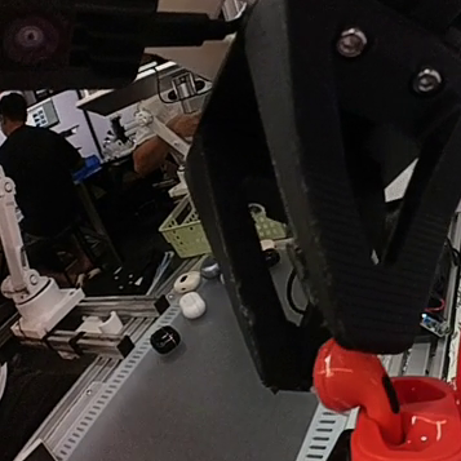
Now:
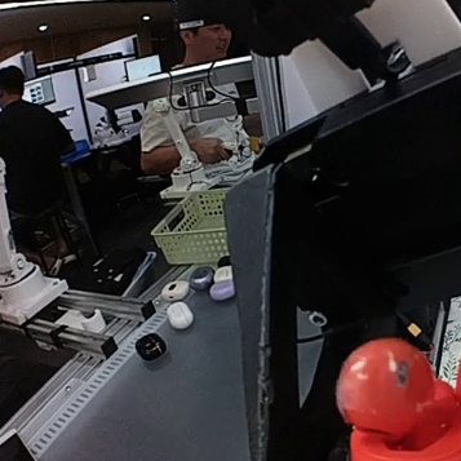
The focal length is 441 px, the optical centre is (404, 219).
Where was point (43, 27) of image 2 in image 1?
hidden
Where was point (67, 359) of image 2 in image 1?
[88, 364]
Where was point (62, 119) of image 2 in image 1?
[69, 138]
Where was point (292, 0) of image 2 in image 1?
moved
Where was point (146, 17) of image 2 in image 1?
hidden
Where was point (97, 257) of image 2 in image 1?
[119, 266]
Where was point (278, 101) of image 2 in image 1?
hidden
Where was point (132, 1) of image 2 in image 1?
hidden
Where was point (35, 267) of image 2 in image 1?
[50, 281]
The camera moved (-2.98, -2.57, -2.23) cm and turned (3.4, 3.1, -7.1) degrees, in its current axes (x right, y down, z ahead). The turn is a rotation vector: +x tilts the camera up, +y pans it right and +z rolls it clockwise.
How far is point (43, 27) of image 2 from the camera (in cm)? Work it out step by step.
Same point in image 1: hidden, so can't triangulate
Estimated depth ~ 314.5 cm
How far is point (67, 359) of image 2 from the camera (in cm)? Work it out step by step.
Same point in image 1: (88, 364)
Lens distortion: too large to triangulate
Estimated depth ~ 57.0 cm
